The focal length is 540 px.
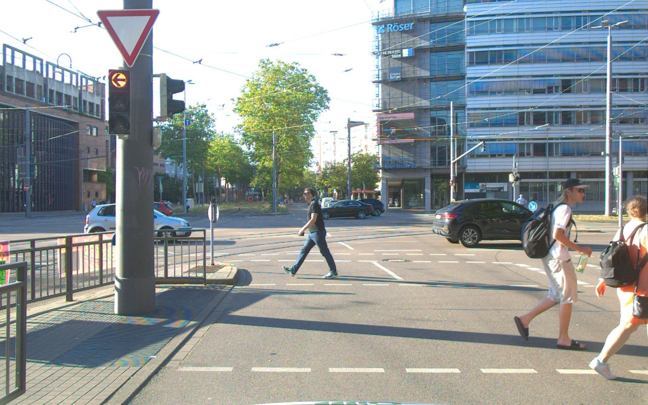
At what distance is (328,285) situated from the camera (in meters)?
9.88

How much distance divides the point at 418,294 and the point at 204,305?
3.49m

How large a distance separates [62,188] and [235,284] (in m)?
72.5

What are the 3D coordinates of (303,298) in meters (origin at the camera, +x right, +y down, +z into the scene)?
(-0.41, 1.50, 8.58)

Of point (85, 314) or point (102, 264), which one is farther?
point (102, 264)

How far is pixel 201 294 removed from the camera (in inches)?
349

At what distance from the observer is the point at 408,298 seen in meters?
8.66

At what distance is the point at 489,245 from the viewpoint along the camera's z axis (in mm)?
18389

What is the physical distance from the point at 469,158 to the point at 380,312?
2174 inches

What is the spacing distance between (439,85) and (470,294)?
5797 centimetres

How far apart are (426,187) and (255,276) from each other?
53489 mm

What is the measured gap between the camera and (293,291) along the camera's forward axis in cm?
931

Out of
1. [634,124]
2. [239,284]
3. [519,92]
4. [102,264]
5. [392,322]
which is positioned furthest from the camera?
[519,92]

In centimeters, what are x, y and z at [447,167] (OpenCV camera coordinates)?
(1350, -345, 6253)

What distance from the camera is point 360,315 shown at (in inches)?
291

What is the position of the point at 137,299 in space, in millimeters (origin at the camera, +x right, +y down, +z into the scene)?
(-2571, 1276, 7302)

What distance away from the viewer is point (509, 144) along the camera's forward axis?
196ft

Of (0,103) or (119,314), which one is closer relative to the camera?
(119,314)

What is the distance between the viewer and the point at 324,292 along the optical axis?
362 inches

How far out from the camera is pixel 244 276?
36.6 ft

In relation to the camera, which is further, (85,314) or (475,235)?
(475,235)

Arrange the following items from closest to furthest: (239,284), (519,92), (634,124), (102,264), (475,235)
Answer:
(102,264) < (239,284) < (475,235) < (634,124) < (519,92)

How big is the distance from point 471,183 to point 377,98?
14.4 meters
